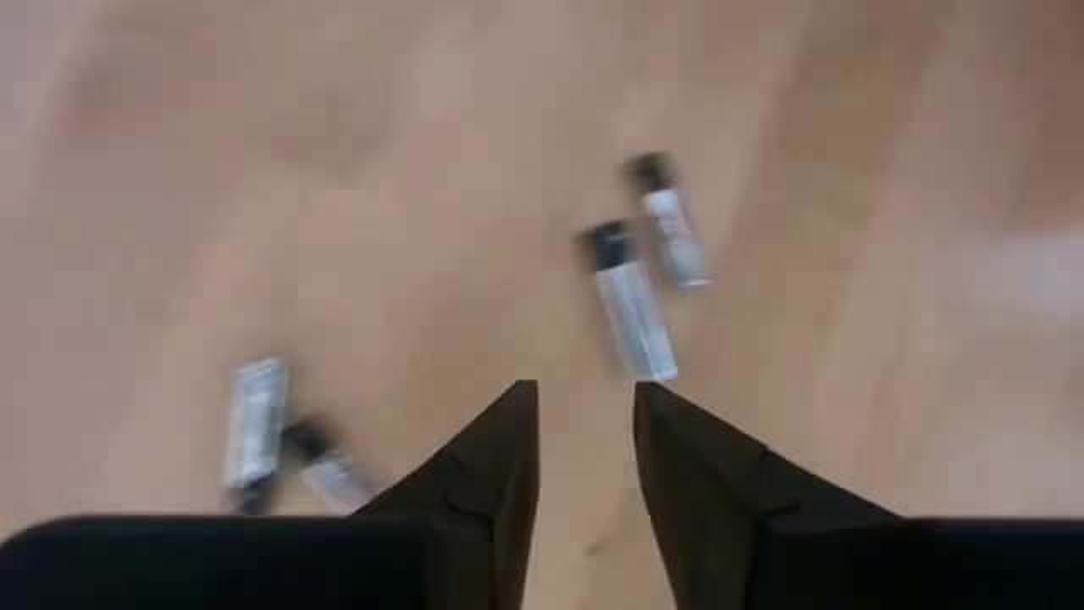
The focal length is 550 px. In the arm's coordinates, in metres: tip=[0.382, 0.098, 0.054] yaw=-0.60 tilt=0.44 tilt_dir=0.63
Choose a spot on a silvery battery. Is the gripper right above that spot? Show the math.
Silvery battery: at (641, 336)
Going straight down, the gripper lands at: (551, 387)
Offset right in the image ≈ 0.025 m
Offset up in the image ≈ 0.015 m
Image right, in the arm's axes = (cos(yaw), sin(yaw)) = (cos(-0.60), sin(-0.60)) = (0.825, -0.565)
Image up, in the arm's axes = (-sin(yaw), cos(yaw)) = (0.565, 0.825)
Move = offset right × image right + offset up × image up = 0.025 × (0.825, -0.565) + 0.015 × (0.565, 0.825) = (0.029, -0.002) m
Goal = tip + move = (0.382, 0.098) + (0.029, -0.002) = (0.411, 0.096) m
Distance to move = √(0.029² + (-0.002)²) = 0.029 m
Lined up (within 0.02 m)? 0.029 ≥ 0.02, so no
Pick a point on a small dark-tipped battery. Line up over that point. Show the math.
Small dark-tipped battery: at (649, 168)
Going straight down, the gripper lands at: (551, 387)
Offset right in the image ≈ 0.029 m
Offset up in the image ≈ 0.066 m
Image right, in the arm's axes = (cos(yaw), sin(yaw)) = (cos(-0.60), sin(-0.60)) = (0.825, -0.565)
Image up, in the arm's axes = (-sin(yaw), cos(yaw)) = (0.565, 0.825)
Move = offset right × image right + offset up × image up = 0.029 × (0.825, -0.565) + 0.066 × (0.565, 0.825) = (0.061, 0.038) m
Goal = tip + move = (0.382, 0.098) + (0.061, 0.038) = (0.443, 0.136) m
Distance to move = √(0.061² + 0.038²) = 0.072 m
Already lined up (within 0.02 m)? 0.072 ≥ 0.02, so no
